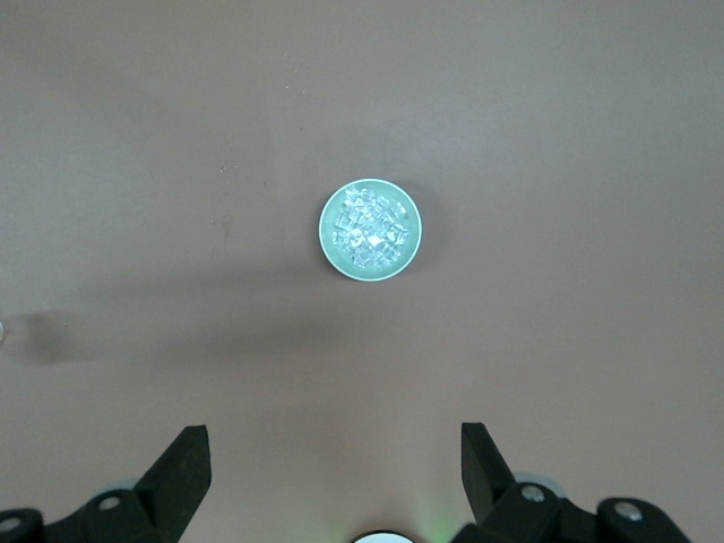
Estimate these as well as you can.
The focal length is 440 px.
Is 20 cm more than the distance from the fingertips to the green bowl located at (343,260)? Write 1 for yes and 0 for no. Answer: 0
